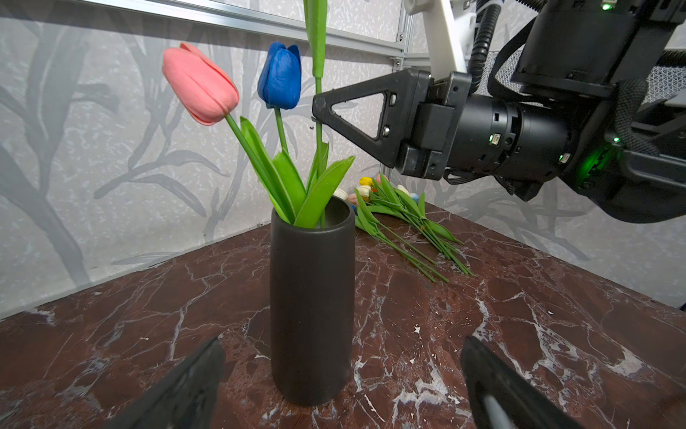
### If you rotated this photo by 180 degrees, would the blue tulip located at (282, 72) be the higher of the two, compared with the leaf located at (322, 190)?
no

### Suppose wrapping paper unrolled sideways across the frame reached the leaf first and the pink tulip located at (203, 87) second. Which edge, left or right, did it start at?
right

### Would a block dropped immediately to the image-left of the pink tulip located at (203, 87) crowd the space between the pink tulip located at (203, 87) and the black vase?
no

